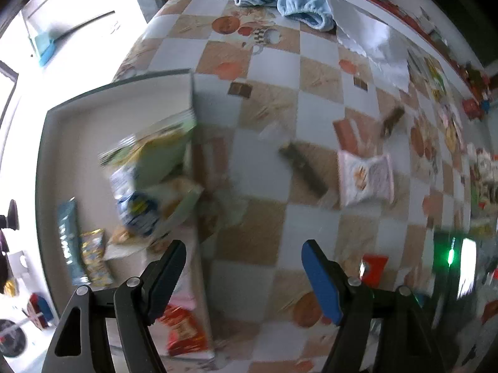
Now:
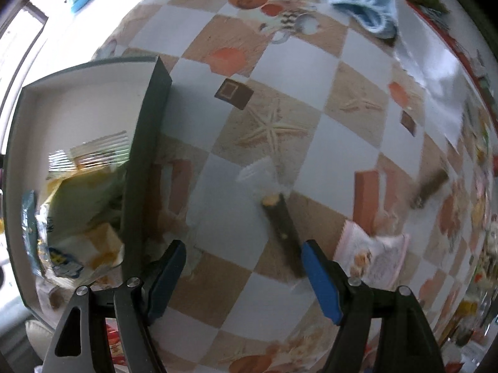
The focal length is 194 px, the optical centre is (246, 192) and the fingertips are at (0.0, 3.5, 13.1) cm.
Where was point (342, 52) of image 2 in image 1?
[300, 49]
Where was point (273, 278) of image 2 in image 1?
[303, 204]
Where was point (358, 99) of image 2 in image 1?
[320, 77]
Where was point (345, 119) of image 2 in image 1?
[315, 91]
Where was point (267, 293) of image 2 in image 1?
[303, 219]
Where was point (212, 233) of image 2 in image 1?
[251, 181]
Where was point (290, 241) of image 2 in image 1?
[307, 168]
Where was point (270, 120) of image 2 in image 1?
[268, 101]
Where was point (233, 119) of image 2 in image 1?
[245, 105]
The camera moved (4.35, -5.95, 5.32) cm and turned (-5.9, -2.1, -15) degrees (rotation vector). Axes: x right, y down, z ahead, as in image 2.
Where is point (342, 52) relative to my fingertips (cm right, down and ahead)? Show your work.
Same point in image 1: (300, 49)
Lens distortion: too large to triangulate
Depth by eye: about 14.0 cm
Right of the camera: about 9.8 cm
Down from the camera: about -14.4 cm
Offset = (right, down, depth) - fingertips = (9.8, -14.4, 14.0) - (0.0, 3.5, 13.1) = (9.8, -17.9, 0.9) cm
Would the fingertips close on that exact spot? no
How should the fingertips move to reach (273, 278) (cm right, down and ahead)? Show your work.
Same point in image 1: (303, 204)
Lens distortion: too large to triangulate
Depth by eye: about 14.8 cm
Right of the camera: about 2.2 cm
Down from the camera: about 7.1 cm
Offset = (right, down, depth) - fingertips = (2.2, 7.1, 14.8) - (0.0, 3.5, 13.1) = (2.2, 3.6, 1.7) cm
Would the fingertips close on that exact spot? no
